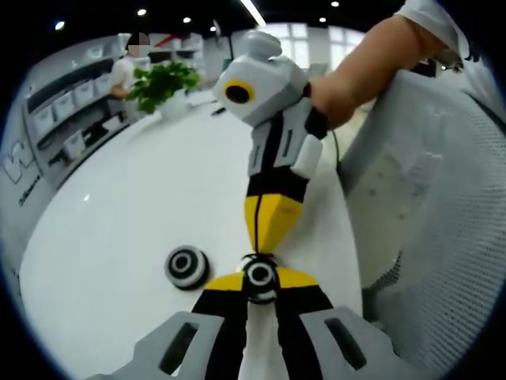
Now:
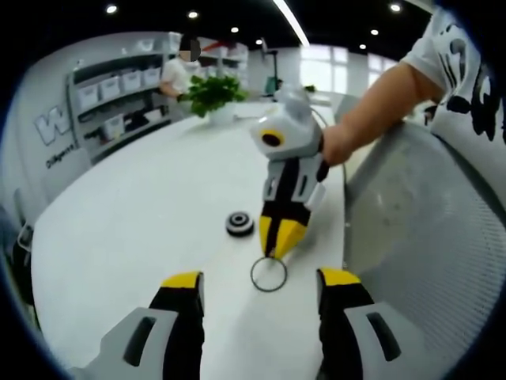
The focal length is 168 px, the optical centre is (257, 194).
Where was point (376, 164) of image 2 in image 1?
[382, 133]
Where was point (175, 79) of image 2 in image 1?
[125, 79]
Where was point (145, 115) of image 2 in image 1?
[104, 125]
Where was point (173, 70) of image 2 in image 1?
[123, 69]
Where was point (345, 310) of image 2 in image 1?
on the gripper
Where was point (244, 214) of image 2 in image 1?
[189, 251]
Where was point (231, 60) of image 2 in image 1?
[185, 51]
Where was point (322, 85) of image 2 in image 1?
hidden
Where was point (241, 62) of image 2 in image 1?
[196, 51]
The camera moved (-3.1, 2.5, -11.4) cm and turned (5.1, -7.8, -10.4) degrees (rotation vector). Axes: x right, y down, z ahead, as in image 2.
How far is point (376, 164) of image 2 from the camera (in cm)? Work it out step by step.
In image 1: (382, 133)
Lens distortion: too large to triangulate
Estimated depth ≈ 26.2 cm
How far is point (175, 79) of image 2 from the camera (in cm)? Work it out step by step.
In image 1: (125, 79)
Lens distortion: too large to triangulate
Estimated depth ≈ 122.8 cm
